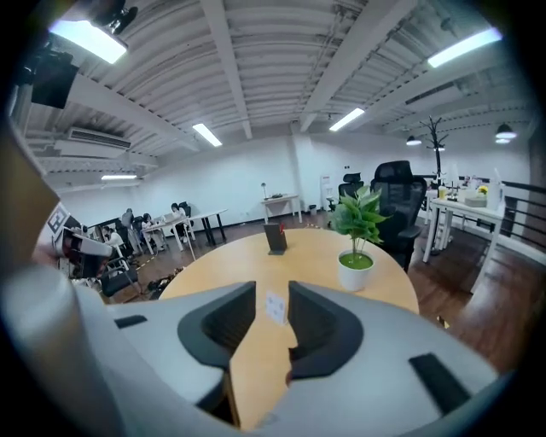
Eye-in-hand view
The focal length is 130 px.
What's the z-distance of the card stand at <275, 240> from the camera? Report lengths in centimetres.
Somewhere near 64.1 centimetres.

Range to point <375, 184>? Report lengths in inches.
Approximately 37.6 inches.

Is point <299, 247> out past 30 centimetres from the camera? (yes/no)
Yes

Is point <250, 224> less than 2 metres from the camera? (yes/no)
No

